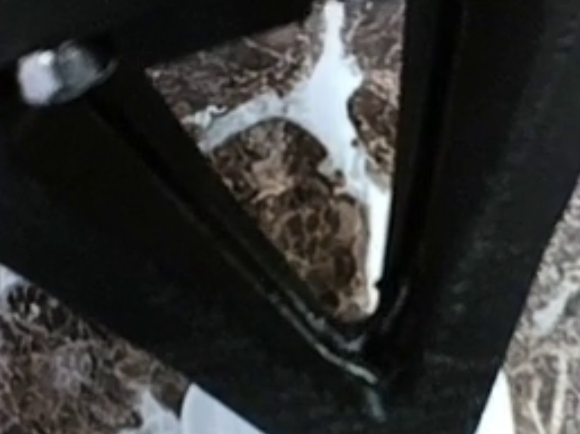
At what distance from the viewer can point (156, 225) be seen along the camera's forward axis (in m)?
0.06

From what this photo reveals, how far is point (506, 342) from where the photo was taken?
0.07m

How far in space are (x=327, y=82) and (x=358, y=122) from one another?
0.01 meters

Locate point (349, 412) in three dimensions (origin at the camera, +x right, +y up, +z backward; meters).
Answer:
(0.006, -0.020, -0.077)

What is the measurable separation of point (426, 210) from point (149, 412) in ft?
0.26

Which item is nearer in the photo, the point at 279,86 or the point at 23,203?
the point at 23,203

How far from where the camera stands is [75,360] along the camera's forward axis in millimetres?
134

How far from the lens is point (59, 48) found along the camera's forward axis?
0.143 feet

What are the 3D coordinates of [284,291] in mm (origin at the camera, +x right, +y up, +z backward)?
(-1, -7, -77)

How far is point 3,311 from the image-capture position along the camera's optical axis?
139 mm

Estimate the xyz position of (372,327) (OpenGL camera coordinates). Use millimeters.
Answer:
(9, -12, -82)

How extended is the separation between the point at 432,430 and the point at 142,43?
56 mm

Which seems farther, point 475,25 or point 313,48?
point 313,48

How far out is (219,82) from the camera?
150 millimetres

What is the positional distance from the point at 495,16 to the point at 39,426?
4.41 inches

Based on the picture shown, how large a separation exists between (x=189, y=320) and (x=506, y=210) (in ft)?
0.09

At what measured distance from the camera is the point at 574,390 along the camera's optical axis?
0.389 feet

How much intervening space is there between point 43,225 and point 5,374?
93 mm

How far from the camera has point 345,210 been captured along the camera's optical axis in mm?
136

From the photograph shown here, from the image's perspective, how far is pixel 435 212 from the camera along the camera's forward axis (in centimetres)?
6.4
